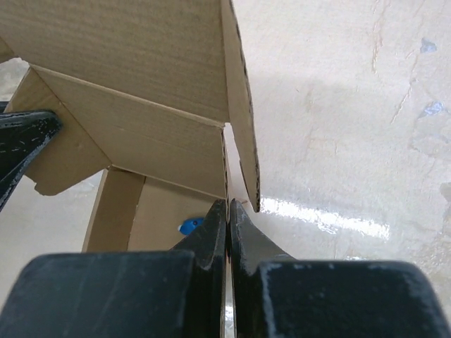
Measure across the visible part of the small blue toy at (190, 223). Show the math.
Actual size: about 2.1 cm
Edges: (180, 232), (198, 217)
Size in pixels = sqrt((198 - 180)^2 + (232 - 217)^2) = 23 px
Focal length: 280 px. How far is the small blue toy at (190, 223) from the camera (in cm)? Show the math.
Distance = focal length * actual size / size in pixels = 280 * 2.1 / 23 = 25.6 cm
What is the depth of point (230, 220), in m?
0.12
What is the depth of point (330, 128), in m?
0.28
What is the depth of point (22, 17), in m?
0.10
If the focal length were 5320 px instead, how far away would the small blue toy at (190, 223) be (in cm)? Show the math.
Distance = focal length * actual size / size in pixels = 5320 * 2.1 / 23 = 485.7 cm
